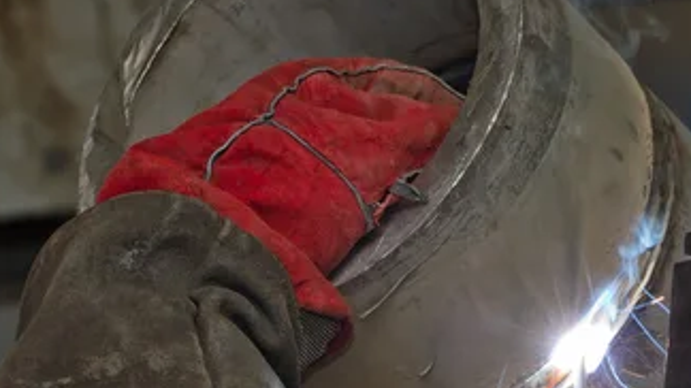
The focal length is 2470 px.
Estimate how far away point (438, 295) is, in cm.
133.9
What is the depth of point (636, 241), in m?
1.398
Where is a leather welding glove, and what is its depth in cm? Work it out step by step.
Pixel: (303, 160)
Endpoints: (99, 199), (448, 126)
Size in pixels = sqrt((448 - 99)^2 + (199 - 126)^2) = 357 px
Real size: about 18.6 cm
Depth = focal length * real size / size in pixels = 2470 * 18.6 / 357 = 128.7 cm
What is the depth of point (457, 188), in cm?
132.5
